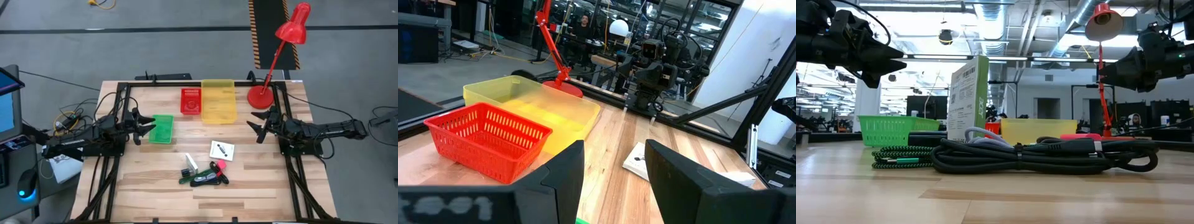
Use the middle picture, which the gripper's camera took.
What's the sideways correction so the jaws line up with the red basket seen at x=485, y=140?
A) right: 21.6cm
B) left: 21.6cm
B)
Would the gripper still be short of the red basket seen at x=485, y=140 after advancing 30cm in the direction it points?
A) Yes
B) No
B)
